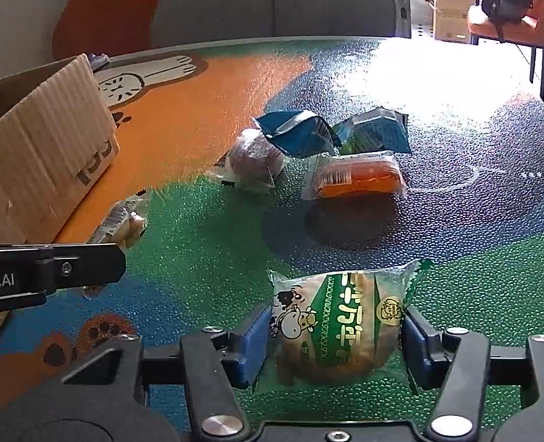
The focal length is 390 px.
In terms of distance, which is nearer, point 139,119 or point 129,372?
point 129,372

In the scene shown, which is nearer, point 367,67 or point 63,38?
point 367,67

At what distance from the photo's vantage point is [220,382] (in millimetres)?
74

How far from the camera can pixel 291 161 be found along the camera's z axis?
0.282m

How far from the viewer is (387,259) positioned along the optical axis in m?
0.205

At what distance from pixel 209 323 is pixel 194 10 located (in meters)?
0.667

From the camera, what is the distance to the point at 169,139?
0.340m

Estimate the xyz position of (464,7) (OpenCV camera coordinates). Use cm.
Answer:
(115.1, -136.1, 197.1)

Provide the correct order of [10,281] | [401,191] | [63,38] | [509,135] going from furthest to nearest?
1. [63,38]
2. [509,135]
3. [401,191]
4. [10,281]

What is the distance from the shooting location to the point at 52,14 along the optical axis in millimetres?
954

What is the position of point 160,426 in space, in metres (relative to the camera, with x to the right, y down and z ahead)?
(-0.020, 0.033, 0.057)

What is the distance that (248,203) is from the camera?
258 mm

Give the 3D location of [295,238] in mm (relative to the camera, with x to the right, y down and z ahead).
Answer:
(14, 10, 229)

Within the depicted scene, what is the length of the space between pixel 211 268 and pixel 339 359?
0.385ft

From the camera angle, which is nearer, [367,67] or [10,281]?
[10,281]

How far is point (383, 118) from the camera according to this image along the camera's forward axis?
25.9cm

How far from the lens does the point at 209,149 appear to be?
31.6cm

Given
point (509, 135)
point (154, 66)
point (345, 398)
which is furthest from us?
point (154, 66)

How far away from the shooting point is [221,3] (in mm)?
668

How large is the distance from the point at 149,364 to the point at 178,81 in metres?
0.415

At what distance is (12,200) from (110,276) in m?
0.110

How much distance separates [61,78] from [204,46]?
335mm

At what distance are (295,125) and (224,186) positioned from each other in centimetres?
6.9
